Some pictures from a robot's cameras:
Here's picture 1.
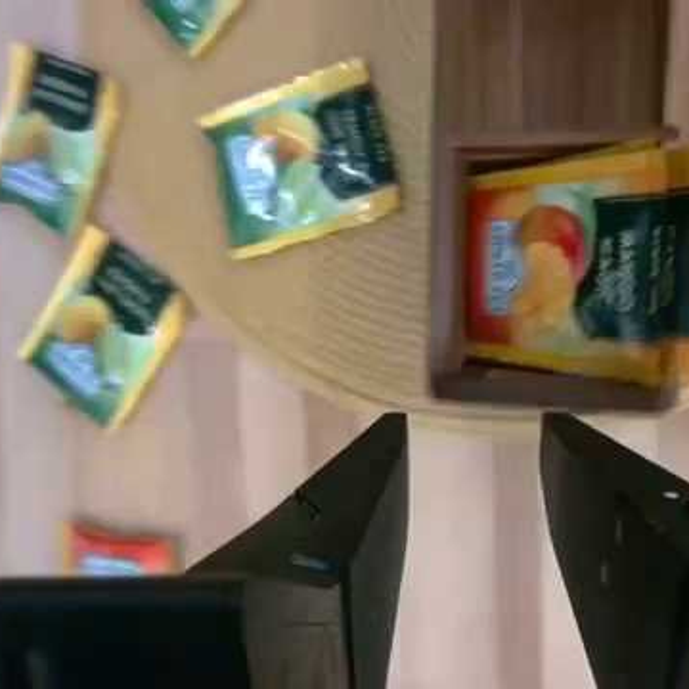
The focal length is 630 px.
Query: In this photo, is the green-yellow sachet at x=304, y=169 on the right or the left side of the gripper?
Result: left
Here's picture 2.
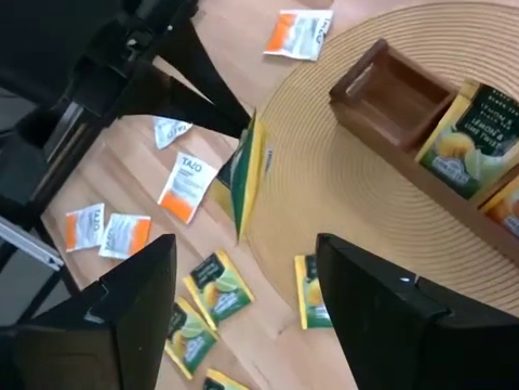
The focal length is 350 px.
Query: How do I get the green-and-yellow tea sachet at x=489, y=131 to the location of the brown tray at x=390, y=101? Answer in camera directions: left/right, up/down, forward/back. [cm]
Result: 4.5 left, 4.2 up, 7.1 forward
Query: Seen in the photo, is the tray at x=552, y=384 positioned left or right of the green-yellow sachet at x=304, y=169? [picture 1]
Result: right
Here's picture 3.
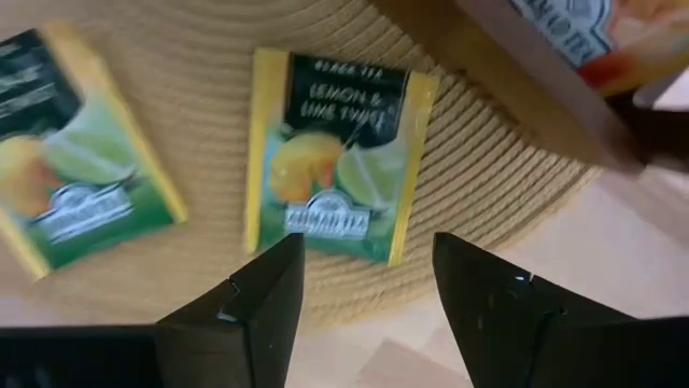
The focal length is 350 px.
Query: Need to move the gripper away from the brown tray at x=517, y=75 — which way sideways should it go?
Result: left
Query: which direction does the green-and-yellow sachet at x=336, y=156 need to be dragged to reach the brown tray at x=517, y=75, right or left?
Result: right
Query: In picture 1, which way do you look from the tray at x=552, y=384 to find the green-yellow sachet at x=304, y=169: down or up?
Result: up
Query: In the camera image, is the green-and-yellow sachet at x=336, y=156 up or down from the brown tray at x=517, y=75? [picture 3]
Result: down
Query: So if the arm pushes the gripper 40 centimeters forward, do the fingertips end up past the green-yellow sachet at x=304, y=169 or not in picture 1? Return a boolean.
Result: true
